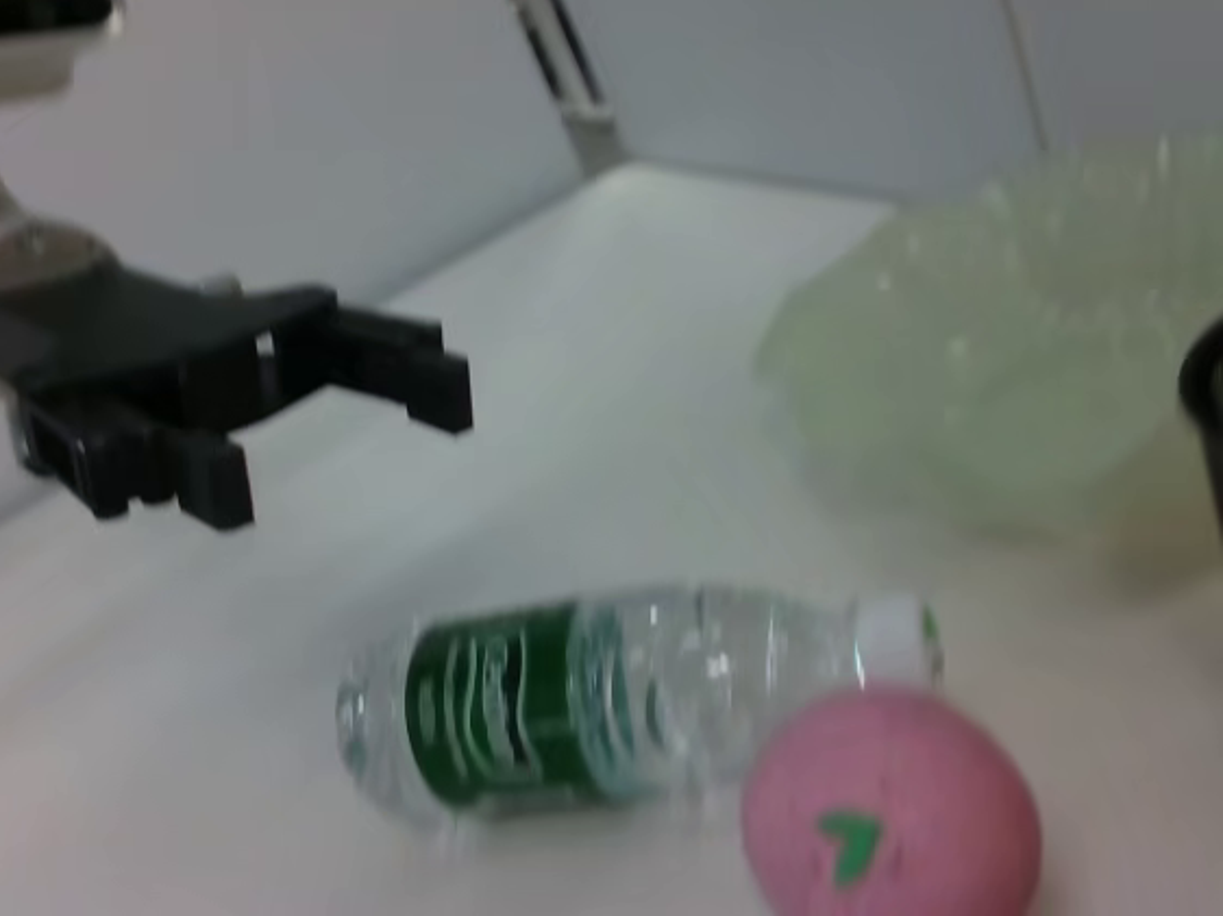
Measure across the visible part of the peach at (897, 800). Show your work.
Actual span ≈ 6.5 cm
Opposite edges: (745, 800), (1034, 800)
Apparent span = 1034 − 745 = 289 px
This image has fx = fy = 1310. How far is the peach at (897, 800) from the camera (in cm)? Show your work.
Distance = focal length × actual span / apparent span = 1310 × 6.5 / 289 = 29.5 cm
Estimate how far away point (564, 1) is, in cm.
90.5
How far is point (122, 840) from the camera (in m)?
0.49
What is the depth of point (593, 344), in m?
0.70
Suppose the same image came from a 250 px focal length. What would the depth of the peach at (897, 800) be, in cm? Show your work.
Distance = focal length × actual span / apparent span = 250 × 6.5 / 289 = 5.6 cm
